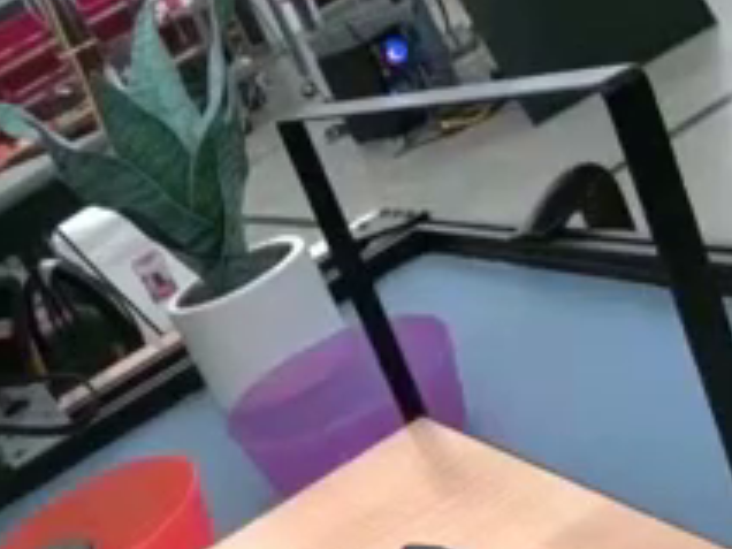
Operator: How much distance separates the camera from the point at <523, 443>?
Robot: 20.7 inches
Operator: I'd like to know the distance between the point at <422, 29> and the point at <481, 474>.
Robot: 173.2 inches
Operator: Can you tell how far the point at <481, 474> is from the camera?
Robot: 15.9 inches
Operator: From the camera, how far is the point at <105, 412>?
Robot: 30.3 inches
Operator: Let me know the depth of the point at <353, 284>.
Robot: 17.9 inches
